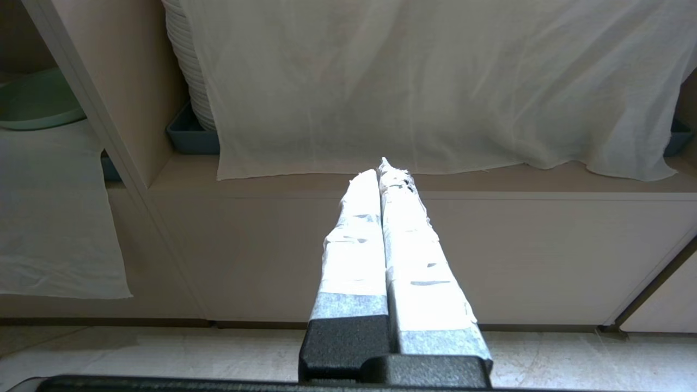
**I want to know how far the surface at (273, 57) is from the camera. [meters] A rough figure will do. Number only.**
0.43

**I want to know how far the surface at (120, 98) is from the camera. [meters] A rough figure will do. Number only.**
0.42

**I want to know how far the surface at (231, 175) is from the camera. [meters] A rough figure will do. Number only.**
0.49

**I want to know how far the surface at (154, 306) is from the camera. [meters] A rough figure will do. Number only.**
0.66

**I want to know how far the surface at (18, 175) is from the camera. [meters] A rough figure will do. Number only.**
0.46

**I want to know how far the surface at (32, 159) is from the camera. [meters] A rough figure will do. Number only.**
0.45

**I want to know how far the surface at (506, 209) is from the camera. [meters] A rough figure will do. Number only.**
0.48

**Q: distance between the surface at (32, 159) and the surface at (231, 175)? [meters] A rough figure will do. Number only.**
0.25

